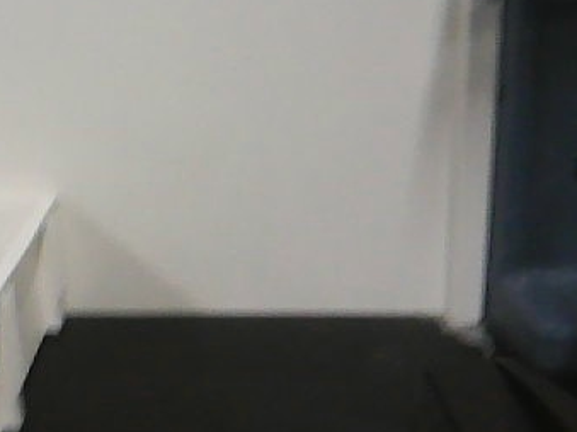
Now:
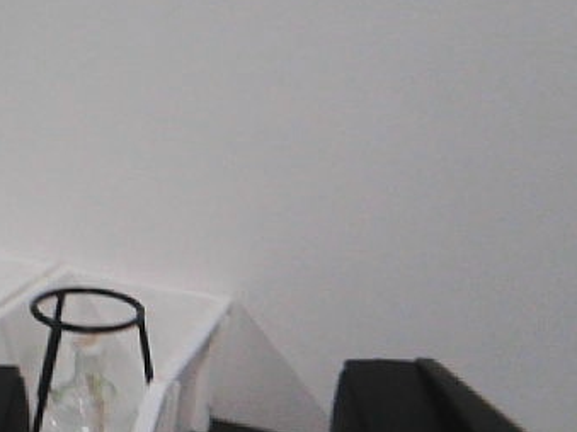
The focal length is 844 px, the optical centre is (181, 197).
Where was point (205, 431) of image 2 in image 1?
[57, 327]
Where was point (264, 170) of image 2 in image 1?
[65, 56]
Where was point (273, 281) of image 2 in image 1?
[95, 168]
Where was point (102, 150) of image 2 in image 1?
out of view
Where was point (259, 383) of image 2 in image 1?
[101, 271]
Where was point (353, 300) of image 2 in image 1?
[176, 171]
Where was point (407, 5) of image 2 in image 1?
out of view
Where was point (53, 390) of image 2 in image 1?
out of view
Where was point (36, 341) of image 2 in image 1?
out of view
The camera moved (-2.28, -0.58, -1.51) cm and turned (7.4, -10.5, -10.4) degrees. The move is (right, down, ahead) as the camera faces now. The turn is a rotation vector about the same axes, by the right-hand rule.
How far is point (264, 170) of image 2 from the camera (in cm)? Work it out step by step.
Same point in image 1: (65, 56)
Lens distortion: small
Without the rotation = (65, 56) rotated by (-7.4, 10.5, 10.4) degrees = (237, 162)
Parallax in x = 237 - 264 = -27 px
Pixels from centre = 237 - 181 = 56 px
Depth = (focal length * move right - pixels from centre * move ahead) / parallax = (844 * (-2.28) - 56 * (-1.51)) / (-27) = (-1924.32 - (-84.56)) / (-27) = -1839.76 / (-27) = 68.1 cm
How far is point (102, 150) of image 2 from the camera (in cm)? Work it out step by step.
Same point in image 1: out of view, so can't triangulate
Depth ≈ 71.0 cm
